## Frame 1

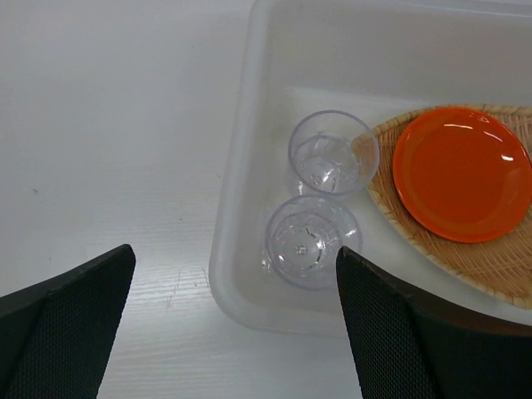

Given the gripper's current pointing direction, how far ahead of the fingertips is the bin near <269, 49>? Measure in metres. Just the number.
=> 0.247
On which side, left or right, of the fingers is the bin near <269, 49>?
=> right
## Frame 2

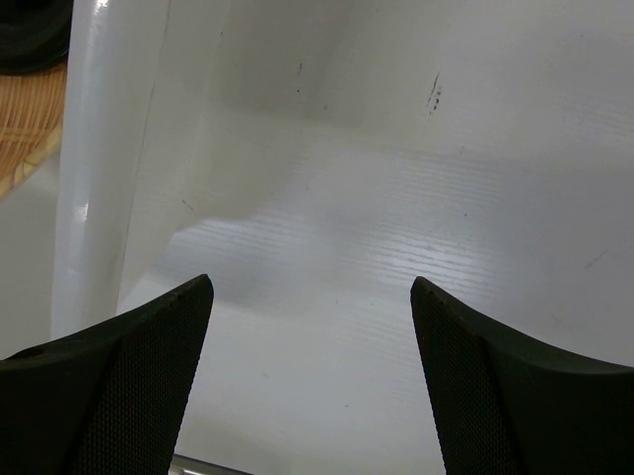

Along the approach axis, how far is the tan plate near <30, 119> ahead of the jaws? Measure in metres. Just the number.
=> 0.086
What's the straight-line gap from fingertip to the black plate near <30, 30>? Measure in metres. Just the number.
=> 0.185
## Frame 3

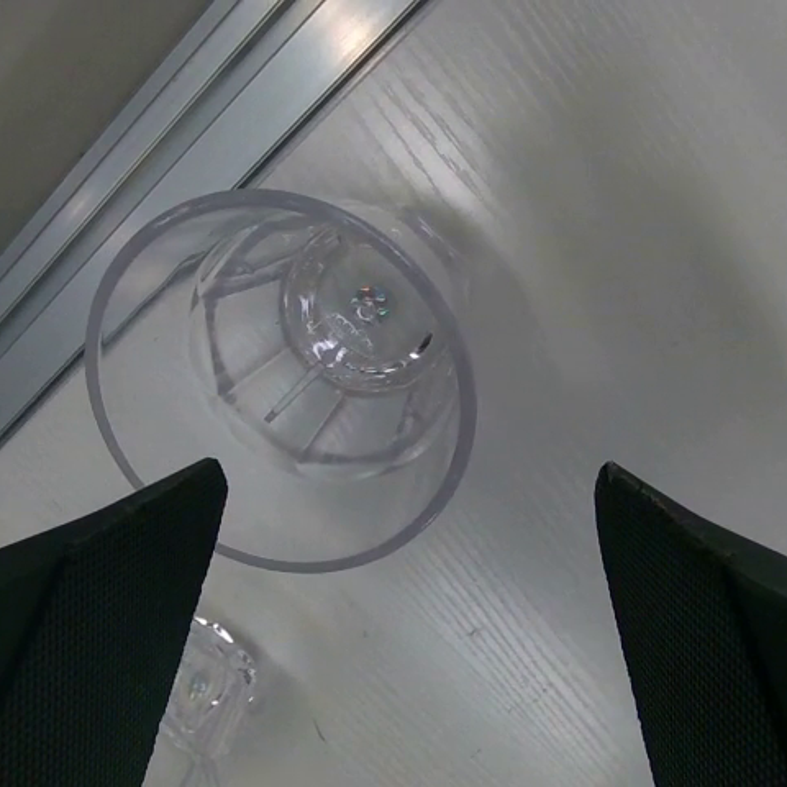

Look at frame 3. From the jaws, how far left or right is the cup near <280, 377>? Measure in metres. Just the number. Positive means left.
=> 0.048
